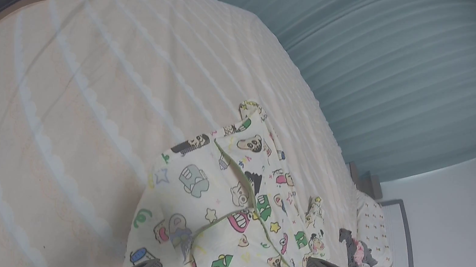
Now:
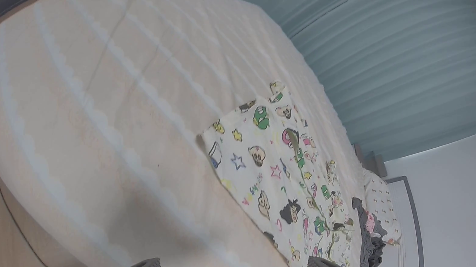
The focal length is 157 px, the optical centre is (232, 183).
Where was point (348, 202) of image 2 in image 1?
[333, 237]
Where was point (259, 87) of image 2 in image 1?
[219, 112]
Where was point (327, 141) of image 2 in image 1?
[314, 170]
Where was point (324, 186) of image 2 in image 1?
[300, 232]
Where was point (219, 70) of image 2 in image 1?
[155, 94]
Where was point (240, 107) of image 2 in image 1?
[173, 149]
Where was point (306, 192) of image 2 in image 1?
[270, 251]
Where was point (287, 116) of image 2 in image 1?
[255, 149]
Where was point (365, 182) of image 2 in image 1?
[358, 206]
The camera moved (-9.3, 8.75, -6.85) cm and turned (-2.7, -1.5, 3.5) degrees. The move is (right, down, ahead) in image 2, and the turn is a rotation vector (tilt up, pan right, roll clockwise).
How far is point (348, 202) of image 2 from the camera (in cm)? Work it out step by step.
Same point in image 1: (333, 237)
Lens distortion: too large to triangulate
Estimated depth ≈ 64.2 cm
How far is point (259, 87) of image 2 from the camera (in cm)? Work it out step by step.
Same point in image 1: (219, 112)
Lens distortion: too large to triangulate
Estimated depth ≈ 34.7 cm
